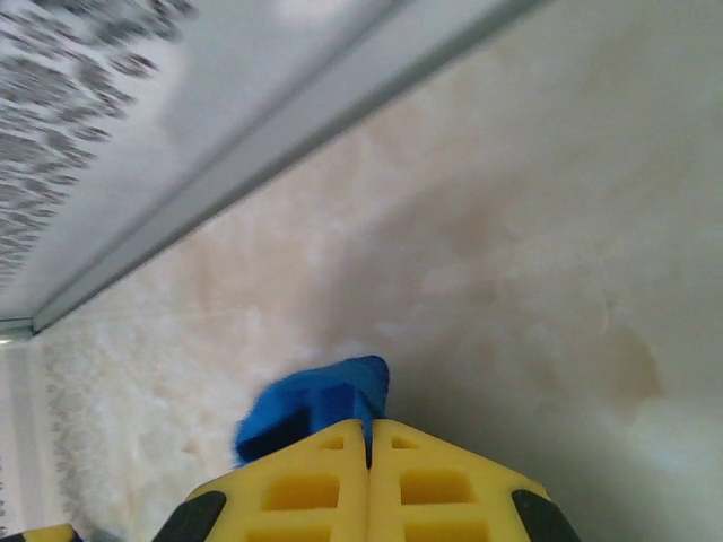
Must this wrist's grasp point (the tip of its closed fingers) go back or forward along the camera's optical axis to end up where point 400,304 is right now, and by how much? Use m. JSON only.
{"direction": "forward", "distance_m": 0.041}

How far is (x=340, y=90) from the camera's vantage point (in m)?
0.150

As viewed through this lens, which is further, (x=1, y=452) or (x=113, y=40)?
(x=1, y=452)

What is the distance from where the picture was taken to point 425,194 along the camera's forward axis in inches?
4.95

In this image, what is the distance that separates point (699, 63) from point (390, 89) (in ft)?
0.254

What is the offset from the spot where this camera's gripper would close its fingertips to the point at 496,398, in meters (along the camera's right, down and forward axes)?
(0.034, -0.004, 0.020)

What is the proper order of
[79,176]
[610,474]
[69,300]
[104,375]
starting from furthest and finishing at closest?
[69,300] > [104,375] > [79,176] > [610,474]

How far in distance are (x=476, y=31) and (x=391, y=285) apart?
0.238 feet

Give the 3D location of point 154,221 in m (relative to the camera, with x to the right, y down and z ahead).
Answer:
(-0.129, -0.033, 0.274)

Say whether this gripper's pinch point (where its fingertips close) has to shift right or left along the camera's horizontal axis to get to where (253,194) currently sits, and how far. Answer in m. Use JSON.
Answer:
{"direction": "left", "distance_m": 0.046}

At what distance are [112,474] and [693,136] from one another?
423mm

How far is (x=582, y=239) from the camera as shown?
0.097 m

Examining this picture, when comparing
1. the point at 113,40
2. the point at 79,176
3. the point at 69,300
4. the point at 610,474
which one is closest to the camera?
the point at 610,474

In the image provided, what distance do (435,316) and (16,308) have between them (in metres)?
0.638

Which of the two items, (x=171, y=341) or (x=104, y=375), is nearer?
(x=171, y=341)

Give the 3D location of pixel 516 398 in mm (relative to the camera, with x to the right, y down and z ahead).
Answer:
(38, 30, 110)

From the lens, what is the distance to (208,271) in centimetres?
21.9

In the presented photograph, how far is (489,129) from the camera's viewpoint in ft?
0.364

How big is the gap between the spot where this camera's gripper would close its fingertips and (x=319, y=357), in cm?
7.1

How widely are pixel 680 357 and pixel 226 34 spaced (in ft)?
0.545

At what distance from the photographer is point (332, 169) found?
0.499 feet

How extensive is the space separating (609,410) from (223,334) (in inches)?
6.60

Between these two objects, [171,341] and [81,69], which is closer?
[81,69]

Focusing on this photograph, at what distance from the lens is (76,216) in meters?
0.299

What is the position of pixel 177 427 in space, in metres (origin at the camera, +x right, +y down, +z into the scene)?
(-0.107, 0.088, 0.256)

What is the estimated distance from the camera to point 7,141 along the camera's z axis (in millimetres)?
201

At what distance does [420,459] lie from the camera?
7.3 cm
